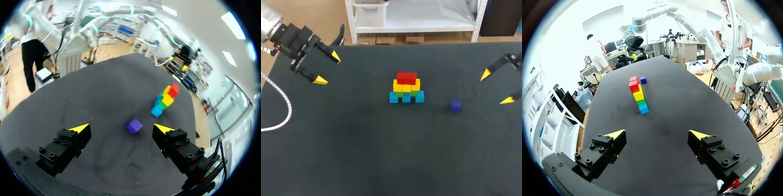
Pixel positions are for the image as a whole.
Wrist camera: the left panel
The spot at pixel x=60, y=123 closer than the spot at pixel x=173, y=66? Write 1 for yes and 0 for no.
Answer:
1
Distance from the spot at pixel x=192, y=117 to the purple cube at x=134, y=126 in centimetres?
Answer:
46.1 cm or so.
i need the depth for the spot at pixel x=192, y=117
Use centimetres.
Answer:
Depth: 41.6 cm.
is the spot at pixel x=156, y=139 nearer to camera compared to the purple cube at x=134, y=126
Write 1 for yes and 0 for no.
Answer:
1
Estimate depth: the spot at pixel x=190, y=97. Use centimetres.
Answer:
I'd say 61.7 cm.
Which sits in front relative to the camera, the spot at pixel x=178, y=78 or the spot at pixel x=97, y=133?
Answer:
Closer: the spot at pixel x=97, y=133
